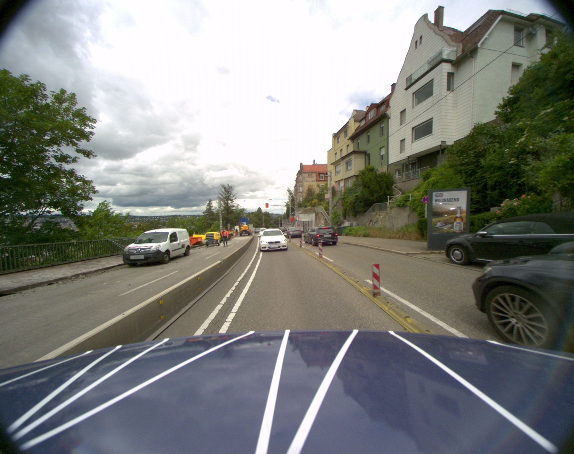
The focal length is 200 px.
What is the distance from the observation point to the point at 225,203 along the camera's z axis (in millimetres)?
66625

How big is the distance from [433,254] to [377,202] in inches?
555

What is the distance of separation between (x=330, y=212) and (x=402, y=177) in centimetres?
980

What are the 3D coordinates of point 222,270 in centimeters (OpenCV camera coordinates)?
(-217, 135, 662)

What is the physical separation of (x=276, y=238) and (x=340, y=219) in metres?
15.0

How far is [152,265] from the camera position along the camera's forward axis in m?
10.6

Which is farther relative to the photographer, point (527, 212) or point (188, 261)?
point (188, 261)

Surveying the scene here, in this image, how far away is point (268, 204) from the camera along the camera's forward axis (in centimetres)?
4095

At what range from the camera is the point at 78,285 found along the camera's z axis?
23.0 feet

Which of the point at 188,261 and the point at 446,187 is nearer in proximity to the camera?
the point at 188,261

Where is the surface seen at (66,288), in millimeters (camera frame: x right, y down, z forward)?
(-7286, 1961, 6632)

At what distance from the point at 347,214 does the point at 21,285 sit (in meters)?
27.5

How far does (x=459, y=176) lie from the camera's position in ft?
35.9

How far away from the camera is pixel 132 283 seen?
6.90 meters

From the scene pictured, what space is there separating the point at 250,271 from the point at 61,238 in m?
11.5

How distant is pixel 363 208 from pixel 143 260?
2085 cm

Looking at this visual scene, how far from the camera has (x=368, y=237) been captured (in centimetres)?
1808

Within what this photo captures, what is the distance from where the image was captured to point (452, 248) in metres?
6.57

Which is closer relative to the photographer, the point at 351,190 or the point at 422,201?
the point at 422,201

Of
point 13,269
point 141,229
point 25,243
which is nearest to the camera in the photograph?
point 13,269

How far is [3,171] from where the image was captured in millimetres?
8654

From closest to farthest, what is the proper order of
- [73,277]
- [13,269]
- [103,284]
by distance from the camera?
1. [103,284]
2. [73,277]
3. [13,269]

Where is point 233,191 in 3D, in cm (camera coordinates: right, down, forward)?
(-1853, -1256, 6793)
